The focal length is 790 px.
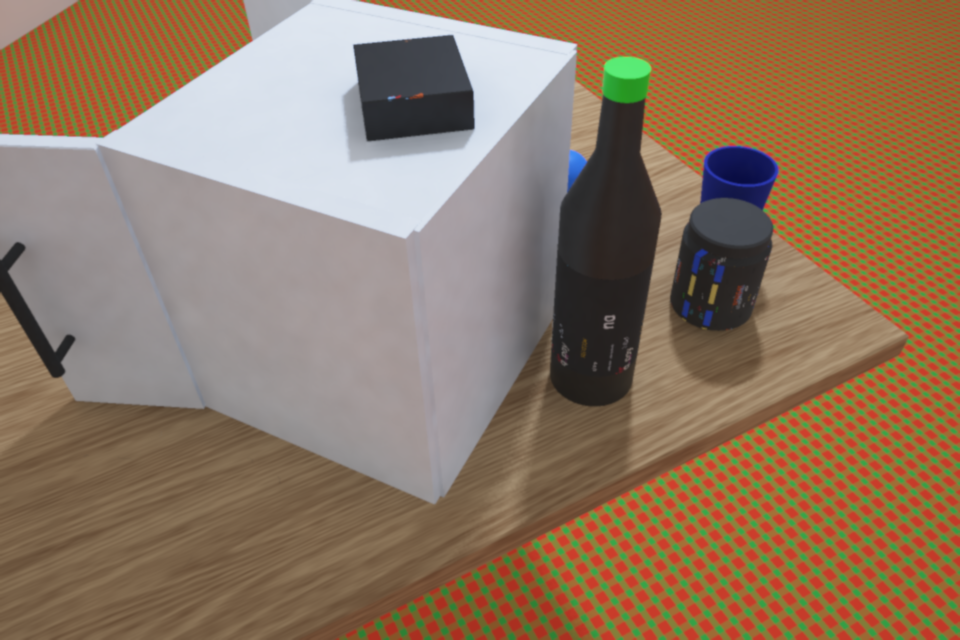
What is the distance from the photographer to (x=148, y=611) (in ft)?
1.87

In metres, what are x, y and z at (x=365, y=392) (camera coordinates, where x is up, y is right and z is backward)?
(-0.052, -0.082, -0.566)

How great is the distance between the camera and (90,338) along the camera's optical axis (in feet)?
2.12

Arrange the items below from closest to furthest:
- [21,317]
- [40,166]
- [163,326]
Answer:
[40,166]
[21,317]
[163,326]

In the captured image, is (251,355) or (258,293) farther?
(251,355)

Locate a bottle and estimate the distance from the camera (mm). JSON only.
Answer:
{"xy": [606, 250], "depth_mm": 572}

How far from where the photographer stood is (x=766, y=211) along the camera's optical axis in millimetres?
2241

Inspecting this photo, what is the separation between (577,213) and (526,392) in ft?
0.66

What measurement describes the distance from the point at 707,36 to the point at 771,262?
249.8cm

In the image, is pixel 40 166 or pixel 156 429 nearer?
pixel 40 166

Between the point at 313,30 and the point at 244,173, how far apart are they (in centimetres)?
20.2

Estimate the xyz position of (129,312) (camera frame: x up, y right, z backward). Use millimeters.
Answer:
(6, -276, -621)

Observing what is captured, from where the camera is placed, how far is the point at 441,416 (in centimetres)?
57.0

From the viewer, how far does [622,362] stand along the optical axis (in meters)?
0.66

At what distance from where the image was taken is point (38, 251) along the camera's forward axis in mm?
583

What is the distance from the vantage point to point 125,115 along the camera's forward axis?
2.70 meters

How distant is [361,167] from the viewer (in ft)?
1.61

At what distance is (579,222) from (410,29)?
0.701 feet
